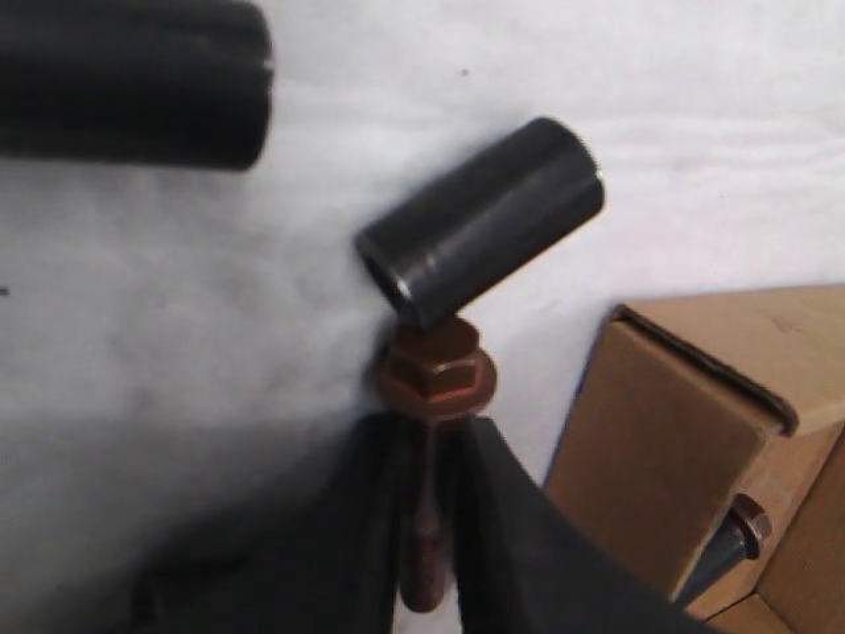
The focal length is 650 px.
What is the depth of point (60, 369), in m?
0.08
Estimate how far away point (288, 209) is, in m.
0.09
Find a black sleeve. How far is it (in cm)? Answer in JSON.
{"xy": [482, 218], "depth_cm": 8.7}
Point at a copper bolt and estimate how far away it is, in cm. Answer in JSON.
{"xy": [435, 374], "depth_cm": 9.6}
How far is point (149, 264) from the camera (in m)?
0.08
